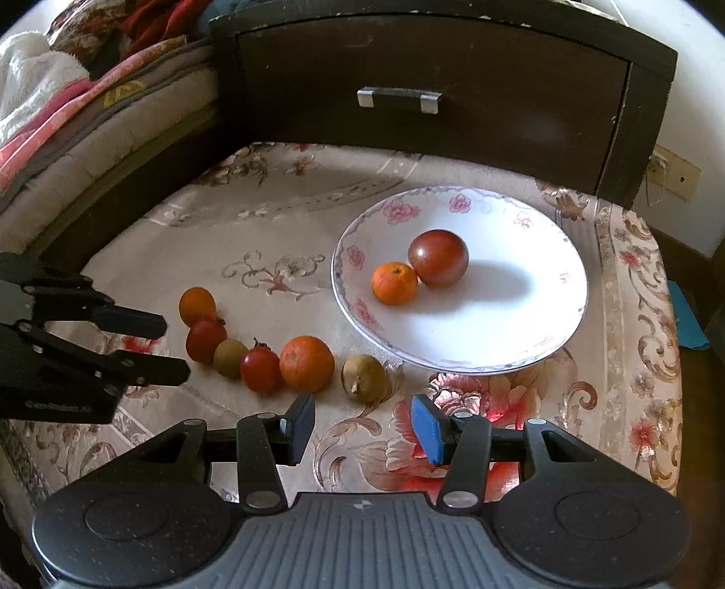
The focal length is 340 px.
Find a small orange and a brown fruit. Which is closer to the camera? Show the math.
Small orange: pixel (394, 283), depth ≈ 22.3 cm
Brown fruit: pixel (365, 378), depth ≈ 19.6 cm
Comparison: 19.6 < 22.3
Closer: brown fruit
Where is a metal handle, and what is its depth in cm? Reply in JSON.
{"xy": [399, 98], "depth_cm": 29.5}
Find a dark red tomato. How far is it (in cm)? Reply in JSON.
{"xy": [438, 264], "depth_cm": 22.0}
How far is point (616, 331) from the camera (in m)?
0.206
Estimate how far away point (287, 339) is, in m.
0.241
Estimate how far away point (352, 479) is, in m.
0.177
